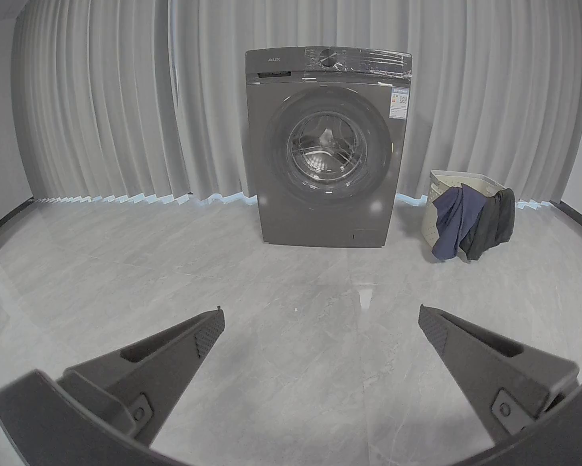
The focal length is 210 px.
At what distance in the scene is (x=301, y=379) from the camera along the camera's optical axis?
535mm

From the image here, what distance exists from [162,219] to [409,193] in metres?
1.755

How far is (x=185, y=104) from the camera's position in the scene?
1118mm

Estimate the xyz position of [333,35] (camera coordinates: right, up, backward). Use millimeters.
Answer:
(206, 1085, -826)

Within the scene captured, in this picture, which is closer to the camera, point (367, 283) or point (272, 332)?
point (272, 332)

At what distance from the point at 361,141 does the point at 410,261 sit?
0.591 meters

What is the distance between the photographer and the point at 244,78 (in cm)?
101.9

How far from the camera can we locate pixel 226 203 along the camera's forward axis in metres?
1.464

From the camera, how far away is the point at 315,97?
0.628 metres

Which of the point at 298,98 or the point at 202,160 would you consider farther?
the point at 202,160

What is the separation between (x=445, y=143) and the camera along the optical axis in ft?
3.539

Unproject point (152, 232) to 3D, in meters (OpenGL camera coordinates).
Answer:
(-0.870, -0.016, -1.199)

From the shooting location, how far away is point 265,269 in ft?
3.005

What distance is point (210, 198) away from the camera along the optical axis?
1.539 metres

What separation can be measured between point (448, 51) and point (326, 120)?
1076mm

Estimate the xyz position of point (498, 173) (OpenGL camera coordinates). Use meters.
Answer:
(1.620, 0.425, -1.105)

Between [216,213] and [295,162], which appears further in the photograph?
[216,213]

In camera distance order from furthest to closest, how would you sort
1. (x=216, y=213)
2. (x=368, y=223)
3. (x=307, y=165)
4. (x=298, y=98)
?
(x=216, y=213) → (x=368, y=223) → (x=307, y=165) → (x=298, y=98)

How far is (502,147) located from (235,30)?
1987mm

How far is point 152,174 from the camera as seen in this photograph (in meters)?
1.438

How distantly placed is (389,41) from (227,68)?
3.251 feet

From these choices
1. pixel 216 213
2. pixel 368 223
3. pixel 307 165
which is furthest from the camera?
pixel 216 213

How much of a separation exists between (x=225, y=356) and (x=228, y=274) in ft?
1.197
